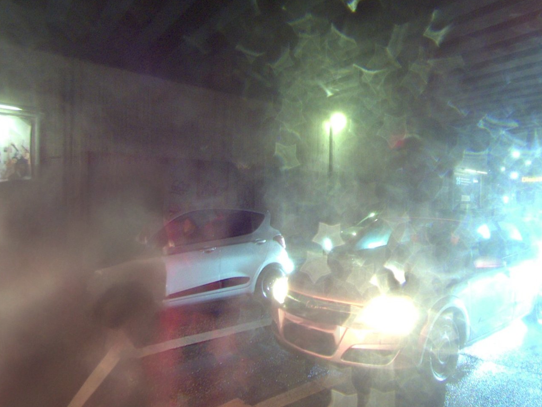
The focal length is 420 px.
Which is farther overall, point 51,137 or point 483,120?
point 483,120

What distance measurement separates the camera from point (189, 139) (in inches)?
491

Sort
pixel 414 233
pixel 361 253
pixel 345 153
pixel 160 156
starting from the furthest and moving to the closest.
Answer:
pixel 345 153, pixel 160 156, pixel 414 233, pixel 361 253

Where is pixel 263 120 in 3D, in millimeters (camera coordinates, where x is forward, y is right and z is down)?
(14340, -229, -2721)

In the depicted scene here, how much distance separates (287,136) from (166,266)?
34.2 feet

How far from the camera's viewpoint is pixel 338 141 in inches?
667

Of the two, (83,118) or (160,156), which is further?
(160,156)

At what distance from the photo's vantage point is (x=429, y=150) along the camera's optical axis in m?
21.7

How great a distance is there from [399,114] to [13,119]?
48.3 ft

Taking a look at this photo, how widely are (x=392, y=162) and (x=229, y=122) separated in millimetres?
9319

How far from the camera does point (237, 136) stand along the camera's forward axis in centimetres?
1361

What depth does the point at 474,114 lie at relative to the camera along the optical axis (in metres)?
17.9

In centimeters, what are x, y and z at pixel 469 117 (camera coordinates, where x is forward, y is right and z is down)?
(1876, 895, -375)

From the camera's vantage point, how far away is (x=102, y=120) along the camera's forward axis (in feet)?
35.6

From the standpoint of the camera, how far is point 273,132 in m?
14.6

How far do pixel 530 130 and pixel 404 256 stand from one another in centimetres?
2069

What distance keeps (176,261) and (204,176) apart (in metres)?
7.67

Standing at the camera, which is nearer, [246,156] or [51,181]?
[51,181]

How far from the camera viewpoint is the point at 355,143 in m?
17.7

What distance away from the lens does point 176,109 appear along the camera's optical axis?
1219 cm

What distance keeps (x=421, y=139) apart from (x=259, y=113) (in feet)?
35.0

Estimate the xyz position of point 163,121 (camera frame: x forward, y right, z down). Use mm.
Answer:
(11918, -3012, -2211)

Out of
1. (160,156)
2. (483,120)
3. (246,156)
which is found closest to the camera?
(160,156)
